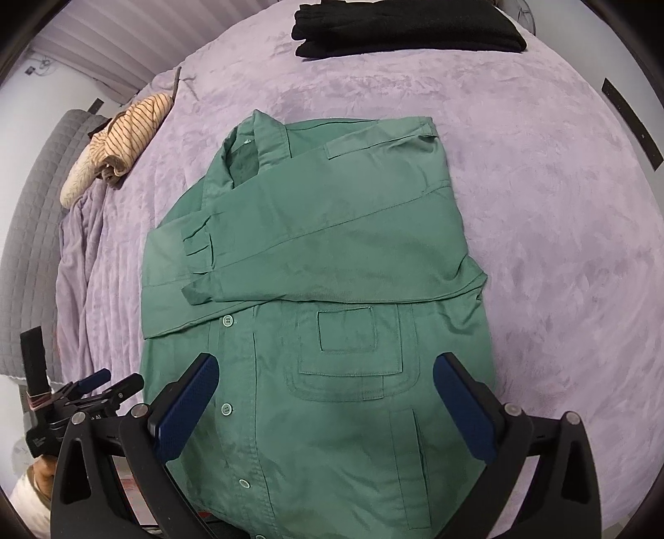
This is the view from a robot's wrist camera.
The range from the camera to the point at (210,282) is 13.0 inches.
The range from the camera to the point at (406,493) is 6.8 inches.
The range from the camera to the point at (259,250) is 12.3 inches.
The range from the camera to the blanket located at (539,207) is 7.0 inches.
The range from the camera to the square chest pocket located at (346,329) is 9.8 inches.
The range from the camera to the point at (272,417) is 9.6 inches.
